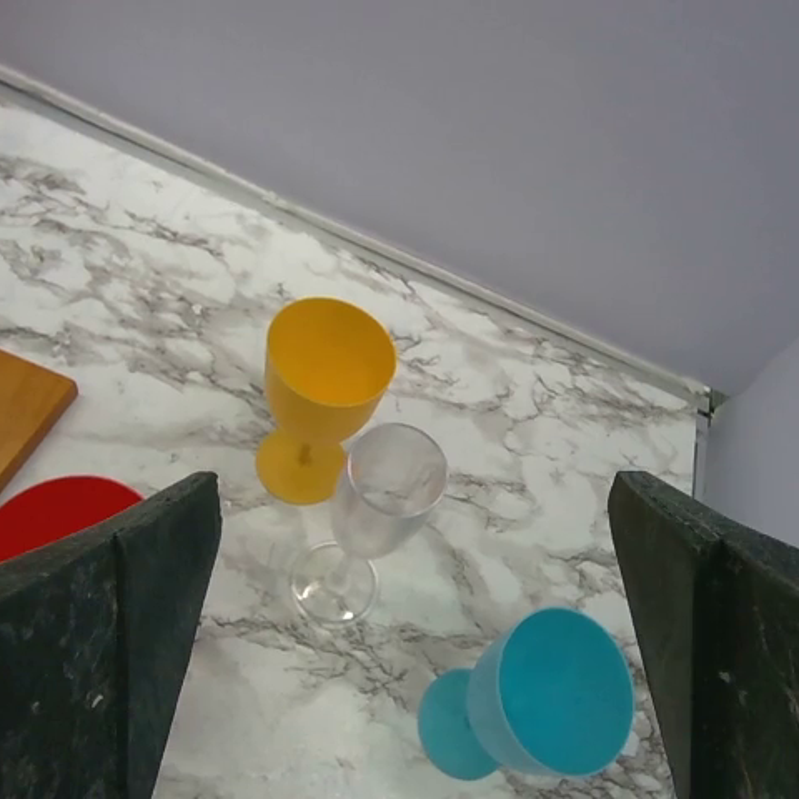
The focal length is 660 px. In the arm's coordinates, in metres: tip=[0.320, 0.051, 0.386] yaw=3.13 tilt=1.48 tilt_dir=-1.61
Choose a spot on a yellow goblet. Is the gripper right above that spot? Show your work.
Yellow goblet: pixel (330, 353)
Where the gripper would land: (277, 726)
Gap right in the image ≈ -0.003 m
Gap up in the image ≈ 0.218 m
Image right, in the arm's axes = (cos(yaw), sin(yaw)) = (cos(3.13), sin(3.13)) = (-1.000, 0.012)
Image up, in the arm's axes = (-sin(yaw), cos(yaw)) = (-0.012, -1.000)
Move = gap right × image right + gap up × image up = -0.003 × (-1.000, 0.012) + 0.218 × (-0.012, -1.000) = (0.000, -0.218) m
New position = tip + move = (0.320, 0.051) + (0.000, -0.218) = (0.320, -0.167) m
Length of the move = √(0.000² + (-0.218)²) = 0.218 m
Lined up (within 0.02 m)? 0.218 ≥ 0.02, so no
